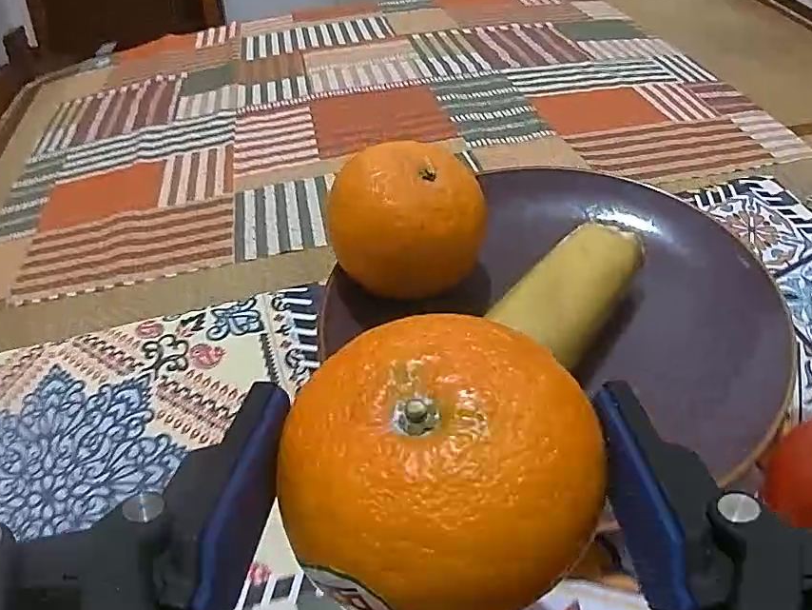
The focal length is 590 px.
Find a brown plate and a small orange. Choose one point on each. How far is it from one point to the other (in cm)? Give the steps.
Brown plate: at (704, 340), depth: about 22.7 cm
Small orange: at (402, 206), depth: about 21.7 cm
Difference in the image plane: about 13.6 cm
Depth difference = 22.7 - 21.7 = 1.0 cm
Straight-line distance = sqrt(difference in the image plane^2 + depth difference^2) = sqrt(13.6^2 + 1.0^2) = 13.6 cm
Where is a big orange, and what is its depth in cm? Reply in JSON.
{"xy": [439, 451], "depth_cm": 8.7}
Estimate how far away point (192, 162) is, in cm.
71.6
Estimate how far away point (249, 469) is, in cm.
8.6
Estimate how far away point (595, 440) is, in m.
0.10
